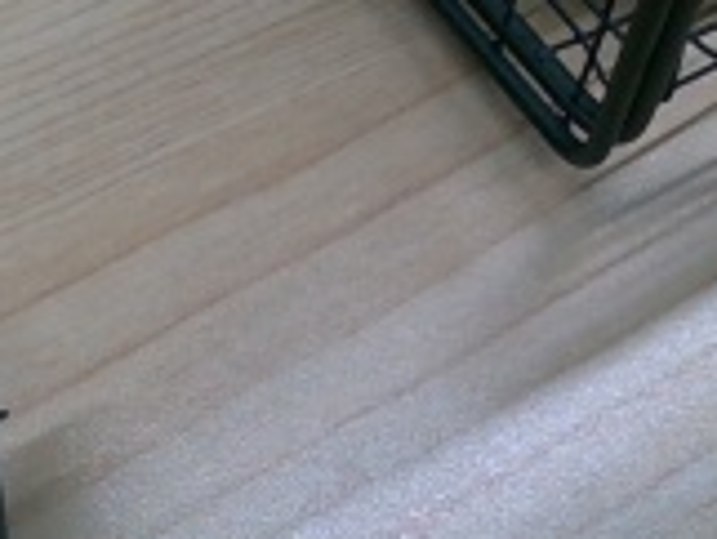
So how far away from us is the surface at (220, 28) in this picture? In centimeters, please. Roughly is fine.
13 cm
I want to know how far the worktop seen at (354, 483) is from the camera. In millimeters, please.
101 mm
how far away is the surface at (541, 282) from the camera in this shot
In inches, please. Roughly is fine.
4 in
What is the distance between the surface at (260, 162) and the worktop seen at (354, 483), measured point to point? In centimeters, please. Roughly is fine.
4 cm
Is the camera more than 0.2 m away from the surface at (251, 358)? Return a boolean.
False
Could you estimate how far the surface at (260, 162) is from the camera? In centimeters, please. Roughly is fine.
12 cm
